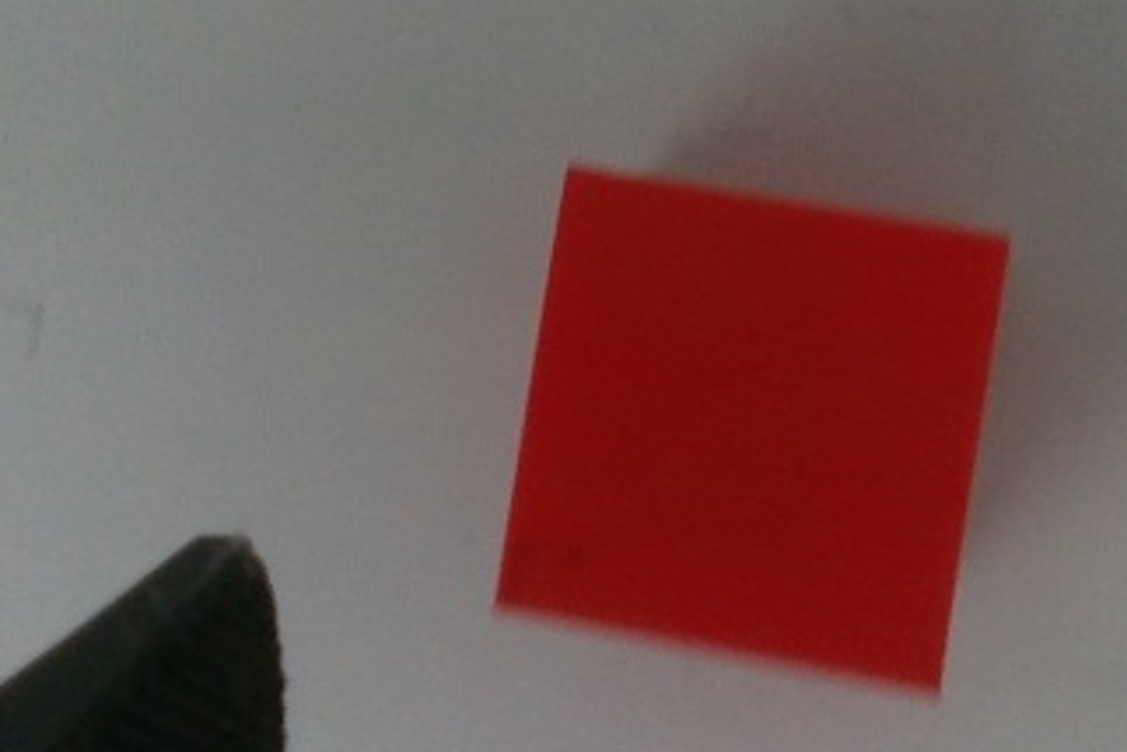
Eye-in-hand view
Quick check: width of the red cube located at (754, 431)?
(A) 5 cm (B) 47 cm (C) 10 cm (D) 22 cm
(A) 5 cm
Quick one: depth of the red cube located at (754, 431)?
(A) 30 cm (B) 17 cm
(B) 17 cm
